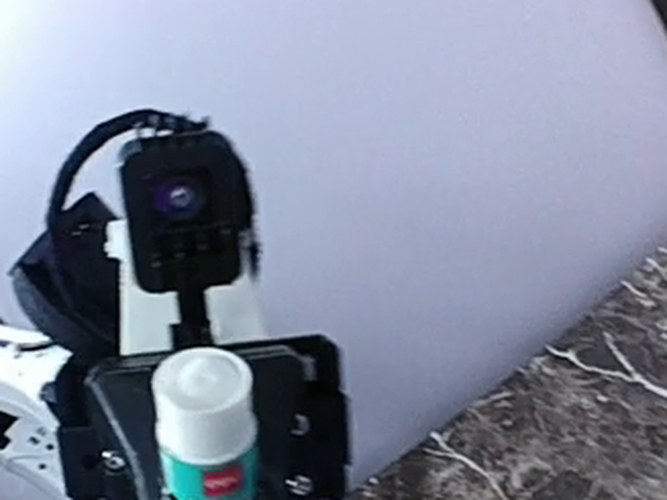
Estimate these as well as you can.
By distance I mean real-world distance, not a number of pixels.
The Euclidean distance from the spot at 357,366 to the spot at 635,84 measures 0.463 meters.
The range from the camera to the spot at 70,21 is 0.616 meters.
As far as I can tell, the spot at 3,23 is 0.600 meters from the camera.
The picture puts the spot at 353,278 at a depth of 0.735 meters.
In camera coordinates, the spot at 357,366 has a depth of 0.759 meters.
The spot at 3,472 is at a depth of 0.707 meters.
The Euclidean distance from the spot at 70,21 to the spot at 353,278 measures 0.388 meters.
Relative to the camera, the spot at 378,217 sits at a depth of 0.727 meters.
